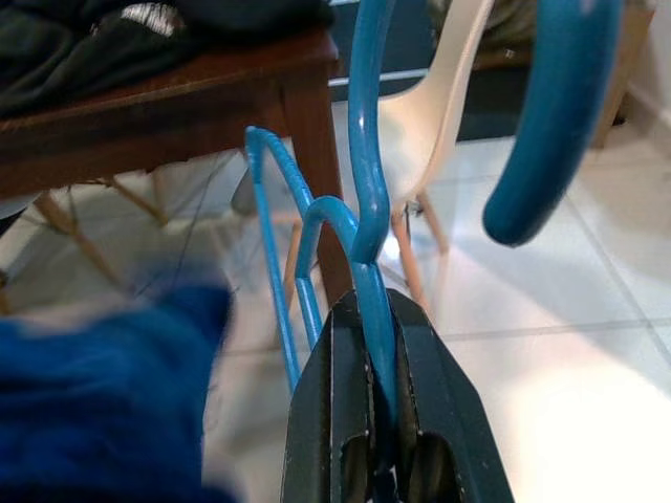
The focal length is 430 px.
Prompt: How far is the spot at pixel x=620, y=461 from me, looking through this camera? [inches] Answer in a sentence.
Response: The spot at pixel x=620, y=461 sits 30.0 in from the camera.

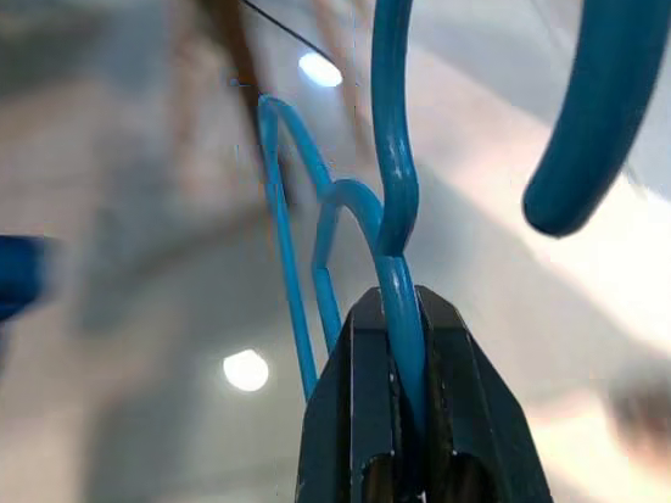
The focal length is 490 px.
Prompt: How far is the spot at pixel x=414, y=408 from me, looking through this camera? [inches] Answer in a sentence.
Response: The spot at pixel x=414, y=408 sits 2.8 in from the camera.

